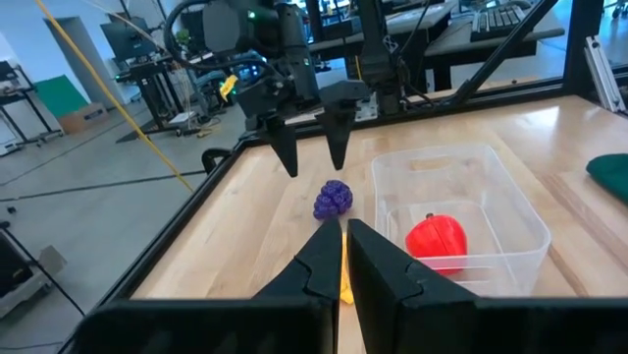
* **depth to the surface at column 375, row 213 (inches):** 17
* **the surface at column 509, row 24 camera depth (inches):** 35
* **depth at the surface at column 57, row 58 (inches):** 209
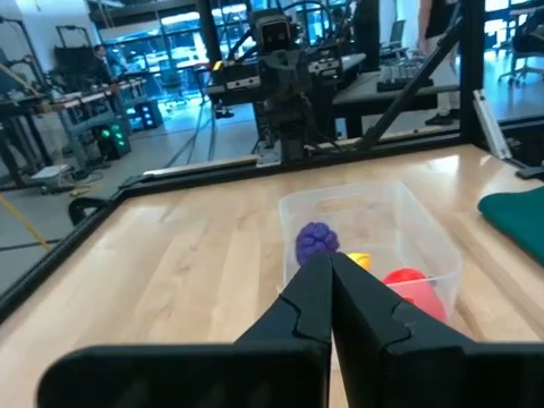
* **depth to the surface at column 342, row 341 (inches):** 3
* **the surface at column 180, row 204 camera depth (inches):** 27
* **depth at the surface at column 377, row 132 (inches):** 29
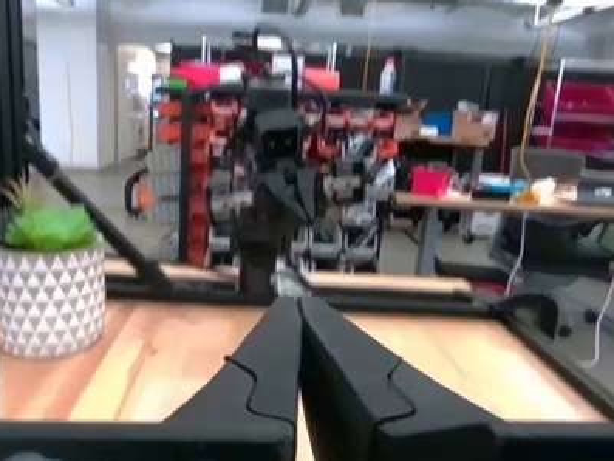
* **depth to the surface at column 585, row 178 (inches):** 104
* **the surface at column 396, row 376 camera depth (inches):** 3
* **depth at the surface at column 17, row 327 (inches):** 21
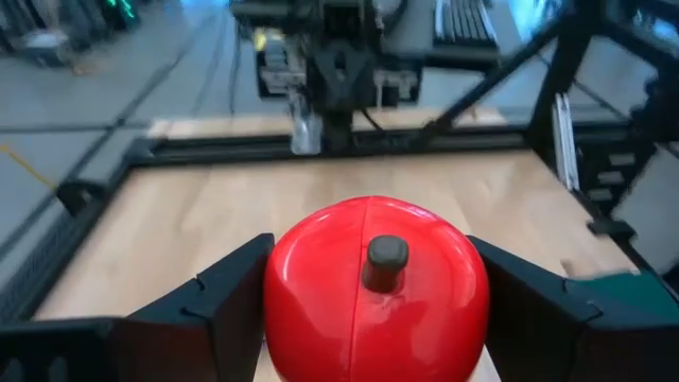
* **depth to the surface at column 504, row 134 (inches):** 26
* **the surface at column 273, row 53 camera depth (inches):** 15
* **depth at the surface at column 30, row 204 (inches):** 73
